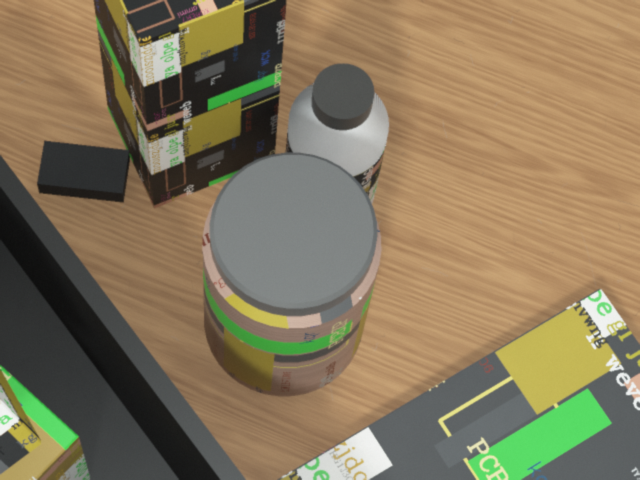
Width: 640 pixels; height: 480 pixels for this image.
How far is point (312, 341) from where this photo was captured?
0.844 m

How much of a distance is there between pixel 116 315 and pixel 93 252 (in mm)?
144

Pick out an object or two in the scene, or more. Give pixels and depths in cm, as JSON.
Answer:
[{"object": "block", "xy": [83, 171], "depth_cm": 95.7}]

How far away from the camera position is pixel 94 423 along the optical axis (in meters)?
0.918

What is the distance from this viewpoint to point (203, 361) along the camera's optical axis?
0.936 meters

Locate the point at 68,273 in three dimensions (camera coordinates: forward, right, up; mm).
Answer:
(822, -116, -15)

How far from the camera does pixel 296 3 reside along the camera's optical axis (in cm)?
101.5

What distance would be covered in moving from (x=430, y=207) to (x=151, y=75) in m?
0.215

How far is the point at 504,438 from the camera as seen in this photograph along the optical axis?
91.4 cm

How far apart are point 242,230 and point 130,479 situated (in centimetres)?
16.7

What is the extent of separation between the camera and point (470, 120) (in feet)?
3.264

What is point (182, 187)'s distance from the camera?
95.6 centimetres

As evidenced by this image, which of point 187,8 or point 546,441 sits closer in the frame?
point 187,8

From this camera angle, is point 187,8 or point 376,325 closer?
point 187,8

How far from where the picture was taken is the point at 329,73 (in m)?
0.869

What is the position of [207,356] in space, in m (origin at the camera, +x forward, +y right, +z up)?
(0.937, -0.059, -0.061)

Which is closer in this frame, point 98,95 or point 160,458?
point 160,458

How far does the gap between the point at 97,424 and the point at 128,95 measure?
17.0 centimetres
